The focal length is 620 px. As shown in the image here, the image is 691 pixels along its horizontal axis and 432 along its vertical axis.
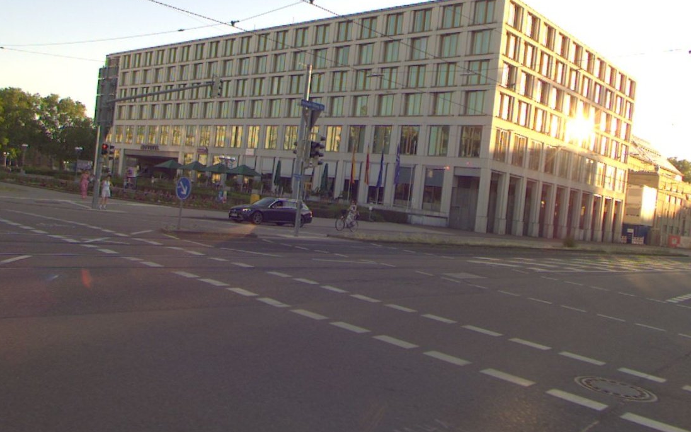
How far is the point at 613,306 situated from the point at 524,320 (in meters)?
4.73

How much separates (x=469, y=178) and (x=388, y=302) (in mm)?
56985

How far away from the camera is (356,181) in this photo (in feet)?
234

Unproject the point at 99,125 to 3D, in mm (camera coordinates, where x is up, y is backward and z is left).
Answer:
(4459, -31467, 12460)

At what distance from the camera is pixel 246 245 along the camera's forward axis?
16.6 m

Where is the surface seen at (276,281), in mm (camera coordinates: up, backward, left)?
(-1063, -10502, 1152)

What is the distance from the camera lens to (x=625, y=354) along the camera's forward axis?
8.38 metres

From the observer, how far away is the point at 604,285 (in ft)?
60.0

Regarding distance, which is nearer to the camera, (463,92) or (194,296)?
(194,296)

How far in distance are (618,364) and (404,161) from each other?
59.8m

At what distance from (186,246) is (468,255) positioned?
1227cm

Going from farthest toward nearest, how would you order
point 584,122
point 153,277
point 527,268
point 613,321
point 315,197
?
point 584,122
point 315,197
point 527,268
point 613,321
point 153,277

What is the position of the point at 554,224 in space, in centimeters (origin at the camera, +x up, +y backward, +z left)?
(-93, -7352, -2472)

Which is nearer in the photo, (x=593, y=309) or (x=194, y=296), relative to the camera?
(x=194, y=296)

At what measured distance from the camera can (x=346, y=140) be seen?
2872 inches

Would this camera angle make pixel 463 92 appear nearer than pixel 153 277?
No

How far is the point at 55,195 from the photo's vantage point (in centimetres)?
3680

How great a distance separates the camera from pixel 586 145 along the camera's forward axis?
76.9 meters

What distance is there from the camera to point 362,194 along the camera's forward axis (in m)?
70.7

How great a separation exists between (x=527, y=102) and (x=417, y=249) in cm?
4645

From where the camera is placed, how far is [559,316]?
1102 centimetres

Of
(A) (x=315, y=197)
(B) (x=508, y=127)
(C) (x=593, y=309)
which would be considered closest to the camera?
(C) (x=593, y=309)

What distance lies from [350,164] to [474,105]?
16810 mm
